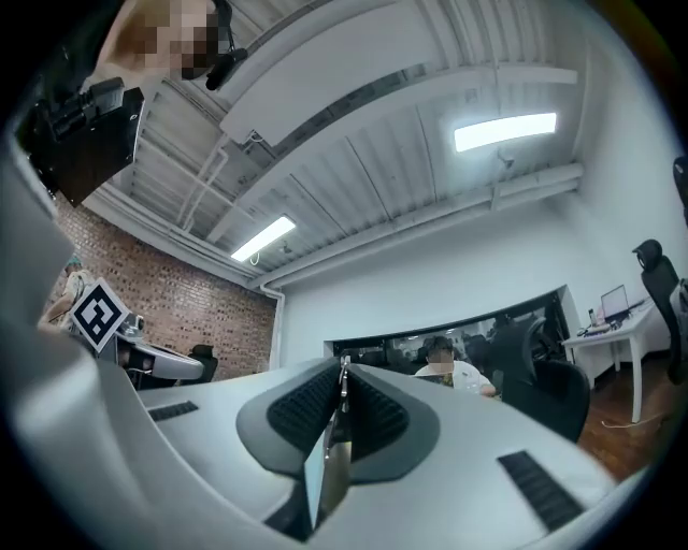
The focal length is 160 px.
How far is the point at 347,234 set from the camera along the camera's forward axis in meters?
2.384

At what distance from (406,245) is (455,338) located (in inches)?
53.90

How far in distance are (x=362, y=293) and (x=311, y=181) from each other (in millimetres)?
1594

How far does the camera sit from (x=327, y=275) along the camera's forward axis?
2.757 m

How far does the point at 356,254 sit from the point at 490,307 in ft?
5.627

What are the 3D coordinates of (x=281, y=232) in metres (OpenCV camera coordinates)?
(-0.636, -0.397, 1.539)

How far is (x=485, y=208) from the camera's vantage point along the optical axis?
1.397 metres

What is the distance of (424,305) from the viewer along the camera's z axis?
1.818 metres

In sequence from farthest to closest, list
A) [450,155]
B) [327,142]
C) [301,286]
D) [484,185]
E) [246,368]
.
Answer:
1. [301,286]
2. [246,368]
3. [484,185]
4. [450,155]
5. [327,142]

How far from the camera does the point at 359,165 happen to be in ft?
4.863

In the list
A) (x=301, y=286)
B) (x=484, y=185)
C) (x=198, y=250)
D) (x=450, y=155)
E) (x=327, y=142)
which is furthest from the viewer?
(x=301, y=286)

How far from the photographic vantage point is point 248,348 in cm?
226.7

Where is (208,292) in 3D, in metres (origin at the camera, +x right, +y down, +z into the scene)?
(-2.035, 0.306, 1.991)

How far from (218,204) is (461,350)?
3.350m

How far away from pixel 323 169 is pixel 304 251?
1.443m

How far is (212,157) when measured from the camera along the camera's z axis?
38.32 inches

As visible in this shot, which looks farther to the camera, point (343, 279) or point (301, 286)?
point (301, 286)

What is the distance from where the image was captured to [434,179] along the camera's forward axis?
1595 mm

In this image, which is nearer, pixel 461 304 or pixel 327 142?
pixel 327 142

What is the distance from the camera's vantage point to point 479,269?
1602 mm

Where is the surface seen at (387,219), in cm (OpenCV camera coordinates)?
(59.4, -73.0, 215.6)

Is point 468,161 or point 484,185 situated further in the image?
point 484,185

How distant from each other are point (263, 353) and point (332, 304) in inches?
59.31
